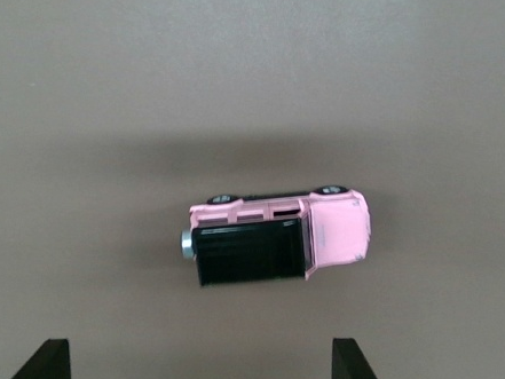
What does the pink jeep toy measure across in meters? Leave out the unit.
0.060
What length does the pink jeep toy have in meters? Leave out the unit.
0.130
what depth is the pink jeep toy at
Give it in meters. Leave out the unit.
0.291
